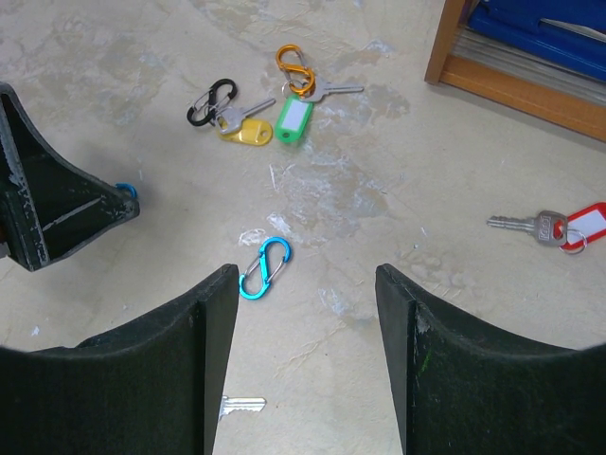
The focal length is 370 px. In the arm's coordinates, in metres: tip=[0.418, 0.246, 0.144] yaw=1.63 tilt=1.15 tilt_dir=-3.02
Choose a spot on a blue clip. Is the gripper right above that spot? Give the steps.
Blue clip: at (261, 261)
Spot straight below the gripper: (332, 296)
Error right in the picture ≈ -0.052 m
Error up in the picture ≈ 0.027 m
Picture right, in the arm's axes = (cos(yaw), sin(yaw)) = (cos(1.63), sin(1.63)) = (-0.059, 0.998)
Picture up, in the arm's axes = (-sin(yaw), cos(yaw)) = (-0.998, -0.059)
Move = error right × picture right + error up × picture up = -0.052 × (-0.059, 0.998) + 0.027 × (-0.998, -0.059) = (-0.024, -0.053) m
Goal = tip + move = (0.418, 0.246) + (-0.024, -0.053) = (0.394, 0.193) m
Length of the move = √((-0.024)² + (-0.053)²) = 0.058 m
Lined up (within 0.02 m)? 0.058 ≥ 0.02, so no
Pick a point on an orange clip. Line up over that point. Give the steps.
Orange clip: at (301, 68)
Spot straight below the gripper: (332, 296)
Error right in the picture ≈ -0.021 m
Error up in the picture ≈ 0.185 m
Picture right, in the arm's axes = (cos(yaw), sin(yaw)) = (cos(1.63), sin(1.63)) = (-0.059, 0.998)
Picture up, in the arm's axes = (-sin(yaw), cos(yaw)) = (-0.998, -0.059)
Move = error right × picture right + error up × picture up = -0.021 × (-0.059, 0.998) + 0.185 × (-0.998, -0.059) = (-0.183, -0.032) m
Goal = tip + move = (0.418, 0.246) + (-0.183, -0.032) = (0.235, 0.214) m
Length of the move = √((-0.183)² + (-0.032)²) = 0.186 m
Lined up already (within 0.02 m)? 0.186 ≥ 0.02, so no
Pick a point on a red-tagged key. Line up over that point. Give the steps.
Red-tagged key: at (588, 222)
Spot straight below the gripper: (332, 296)
Error right in the picture ≈ 0.180 m
Error up in the picture ≈ 0.047 m
Picture right, in the arm's axes = (cos(yaw), sin(yaw)) = (cos(1.63), sin(1.63)) = (-0.059, 0.998)
Picture up, in the arm's axes = (-sin(yaw), cos(yaw)) = (-0.998, -0.059)
Move = error right × picture right + error up × picture up = 0.180 × (-0.059, 0.998) + 0.047 × (-0.998, -0.059) = (-0.058, 0.177) m
Goal = tip + move = (0.418, 0.246) + (-0.058, 0.177) = (0.360, 0.423) m
Length of the move = √((-0.058)² + 0.177²) = 0.186 m
Lined up already (within 0.02 m)? 0.186 ≥ 0.02, so no
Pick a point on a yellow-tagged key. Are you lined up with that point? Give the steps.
Yellow-tagged key: at (256, 132)
Spot straight below the gripper: (332, 296)
Error right in the picture ≈ -0.059 m
Error up in the picture ≈ 0.133 m
Picture right, in the arm's axes = (cos(yaw), sin(yaw)) = (cos(1.63), sin(1.63)) = (-0.059, 0.998)
Picture up, in the arm's axes = (-sin(yaw), cos(yaw)) = (-0.998, -0.059)
Move = error right × picture right + error up × picture up = -0.059 × (-0.059, 0.998) + 0.133 × (-0.998, -0.059) = (-0.129, -0.067) m
Goal = tip + move = (0.418, 0.246) + (-0.129, -0.067) = (0.289, 0.179) m
Length of the move = √((-0.129)² + (-0.067)²) = 0.145 m
Lined up (within 0.02 m)? 0.145 ≥ 0.02, so no
